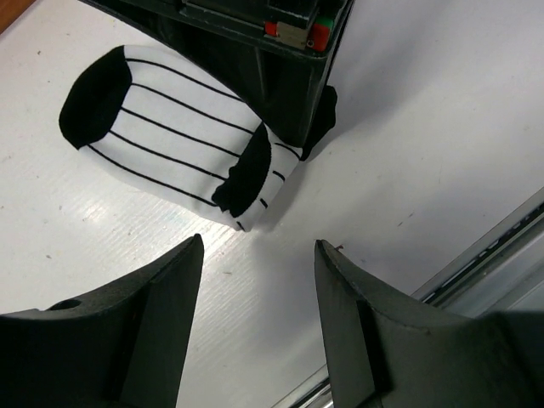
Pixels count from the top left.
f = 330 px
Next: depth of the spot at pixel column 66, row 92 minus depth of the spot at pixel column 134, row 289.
14.1 cm
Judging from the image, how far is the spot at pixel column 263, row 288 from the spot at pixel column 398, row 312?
13.3 cm
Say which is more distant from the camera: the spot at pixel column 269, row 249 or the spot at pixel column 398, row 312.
The spot at pixel column 269, row 249
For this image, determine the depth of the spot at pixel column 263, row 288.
19.8 cm
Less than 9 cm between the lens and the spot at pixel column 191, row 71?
Nope
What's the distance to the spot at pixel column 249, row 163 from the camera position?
20.1 cm
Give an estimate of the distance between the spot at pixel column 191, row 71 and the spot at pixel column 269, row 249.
12.4 cm
